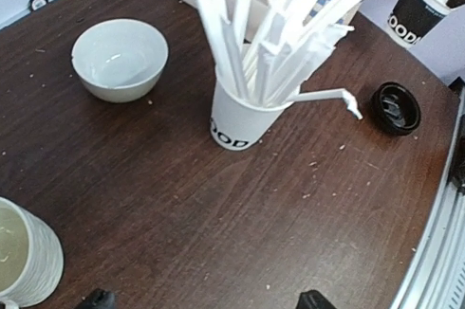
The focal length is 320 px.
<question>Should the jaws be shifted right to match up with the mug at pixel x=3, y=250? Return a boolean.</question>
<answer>false</answer>
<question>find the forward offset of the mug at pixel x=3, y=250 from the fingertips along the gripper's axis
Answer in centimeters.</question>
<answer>about 14.5cm</answer>
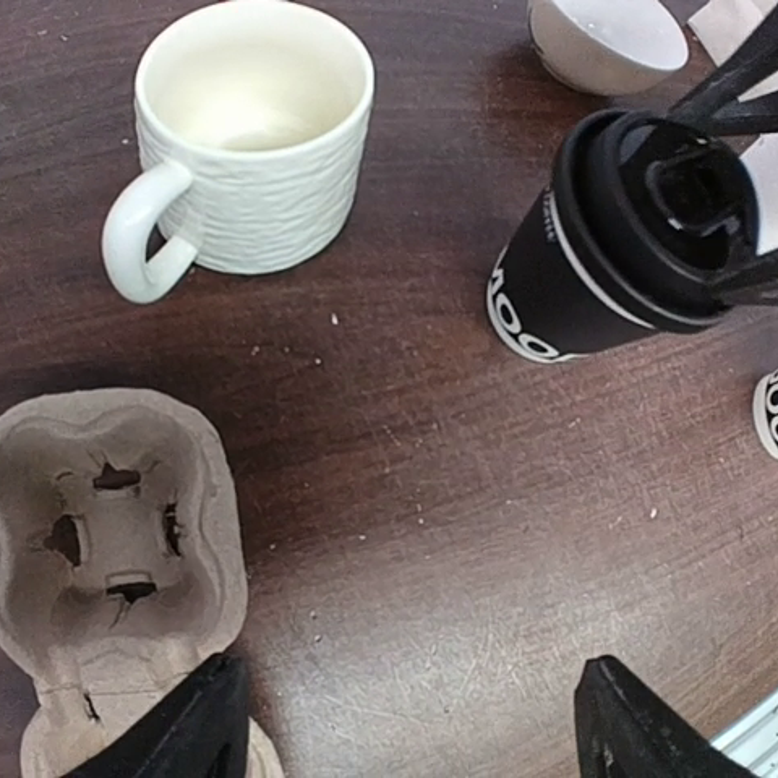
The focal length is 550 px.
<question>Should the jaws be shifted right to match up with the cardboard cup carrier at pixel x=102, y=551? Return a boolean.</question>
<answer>false</answer>
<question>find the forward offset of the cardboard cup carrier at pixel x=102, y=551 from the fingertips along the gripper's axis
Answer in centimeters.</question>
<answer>about 9.1cm</answer>
